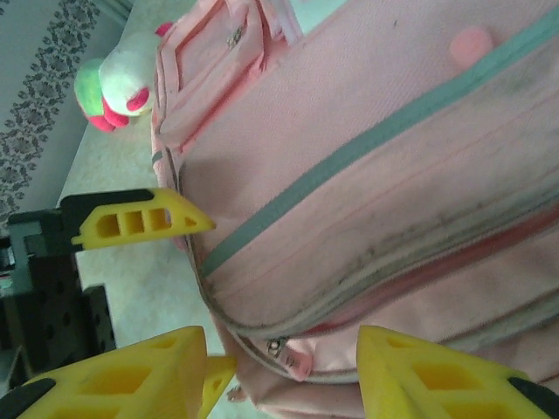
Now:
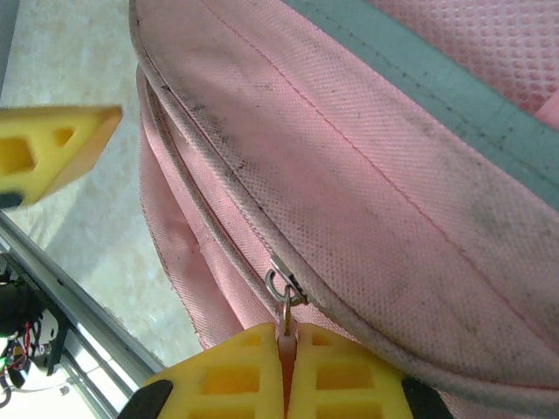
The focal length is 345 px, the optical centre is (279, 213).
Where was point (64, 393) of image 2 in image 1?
out of view
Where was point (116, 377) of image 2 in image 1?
out of view
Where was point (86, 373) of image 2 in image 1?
out of view
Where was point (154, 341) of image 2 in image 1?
out of view
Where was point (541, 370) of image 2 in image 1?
out of view
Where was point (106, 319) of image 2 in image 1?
out of view
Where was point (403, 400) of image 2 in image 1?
on the gripper
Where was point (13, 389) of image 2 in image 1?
out of view
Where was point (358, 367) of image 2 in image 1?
on the gripper
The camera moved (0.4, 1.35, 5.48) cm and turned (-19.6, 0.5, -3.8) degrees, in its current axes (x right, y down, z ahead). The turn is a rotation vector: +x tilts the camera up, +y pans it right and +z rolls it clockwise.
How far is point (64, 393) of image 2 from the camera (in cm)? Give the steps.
In image 1: out of view, so can't triangulate
Depth by eye ≈ 36.0 cm
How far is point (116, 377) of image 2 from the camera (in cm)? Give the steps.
In image 1: out of view, so can't triangulate
Depth by eye ≈ 31.1 cm
